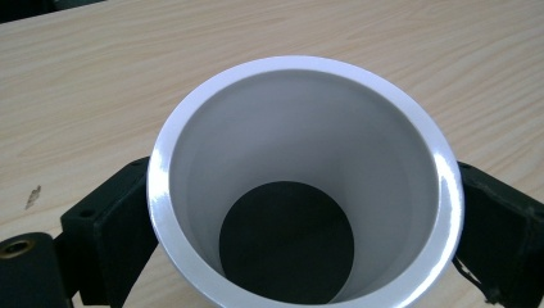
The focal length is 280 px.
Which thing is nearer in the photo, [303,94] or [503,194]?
[503,194]

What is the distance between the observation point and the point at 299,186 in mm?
132

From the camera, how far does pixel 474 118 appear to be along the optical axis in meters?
0.209

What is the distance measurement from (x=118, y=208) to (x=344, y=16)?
11.31 inches

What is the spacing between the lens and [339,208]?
12.4cm

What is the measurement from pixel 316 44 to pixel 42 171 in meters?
0.235

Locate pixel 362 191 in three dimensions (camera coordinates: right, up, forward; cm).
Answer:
(3.3, -1.4, 10.3)

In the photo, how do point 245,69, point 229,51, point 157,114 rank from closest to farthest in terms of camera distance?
point 245,69 → point 157,114 → point 229,51

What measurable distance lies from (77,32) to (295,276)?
0.989 ft

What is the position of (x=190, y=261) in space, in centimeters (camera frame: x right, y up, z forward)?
(-1.8, -2.4, 6.2)

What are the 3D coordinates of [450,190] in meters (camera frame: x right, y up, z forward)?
(0.046, -0.009, 0.071)

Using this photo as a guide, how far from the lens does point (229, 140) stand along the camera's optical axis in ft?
0.321

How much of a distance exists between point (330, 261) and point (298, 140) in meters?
0.049

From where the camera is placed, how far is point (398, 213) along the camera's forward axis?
3.38 inches

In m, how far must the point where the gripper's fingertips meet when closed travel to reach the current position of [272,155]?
0.012

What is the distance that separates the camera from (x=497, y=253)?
0.068 meters

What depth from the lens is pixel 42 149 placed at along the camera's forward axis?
0.633 feet

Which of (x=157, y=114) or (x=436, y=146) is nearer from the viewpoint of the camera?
(x=436, y=146)

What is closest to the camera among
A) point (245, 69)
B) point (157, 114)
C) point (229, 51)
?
point (245, 69)

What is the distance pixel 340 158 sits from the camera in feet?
0.349

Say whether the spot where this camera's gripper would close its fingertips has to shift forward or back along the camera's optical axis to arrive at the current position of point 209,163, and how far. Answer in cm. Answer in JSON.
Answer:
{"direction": "back", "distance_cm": 1.8}

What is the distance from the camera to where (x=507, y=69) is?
24.0cm

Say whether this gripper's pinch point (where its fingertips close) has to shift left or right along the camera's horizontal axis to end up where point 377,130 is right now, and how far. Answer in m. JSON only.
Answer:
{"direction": "right", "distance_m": 0.025}

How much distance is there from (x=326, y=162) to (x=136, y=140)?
146 millimetres

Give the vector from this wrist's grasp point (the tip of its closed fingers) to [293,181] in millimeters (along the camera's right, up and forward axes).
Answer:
(0, -6, 20)

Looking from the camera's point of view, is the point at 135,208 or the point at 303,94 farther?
the point at 303,94

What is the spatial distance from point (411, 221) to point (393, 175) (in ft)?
0.053
